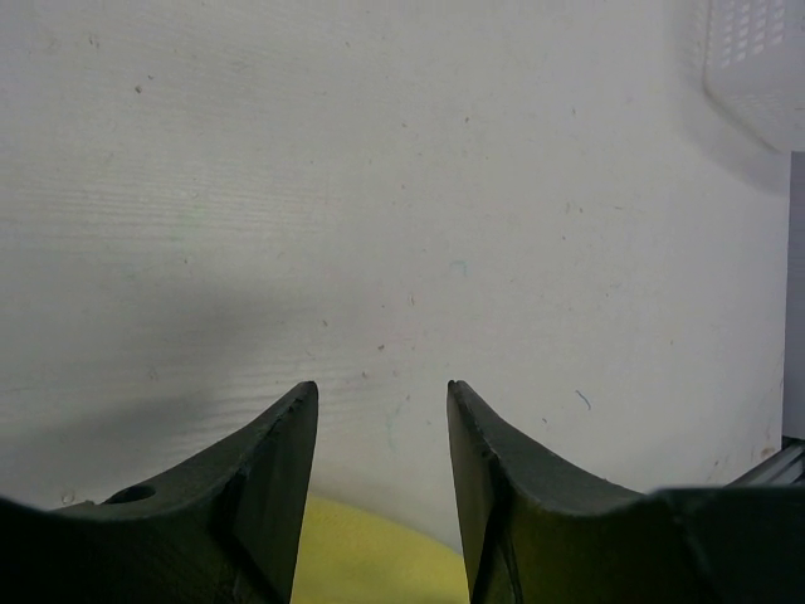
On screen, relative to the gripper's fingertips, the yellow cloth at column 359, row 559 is lower.
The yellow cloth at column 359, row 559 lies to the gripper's left.
